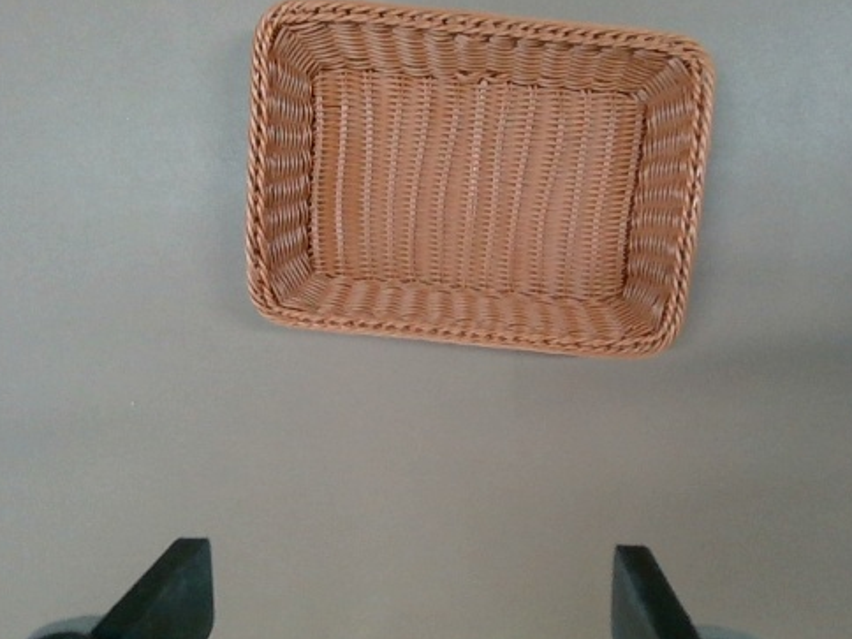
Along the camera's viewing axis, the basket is 51 centimeters out.
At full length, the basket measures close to 31 centimeters.
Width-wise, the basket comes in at 22 centimeters.
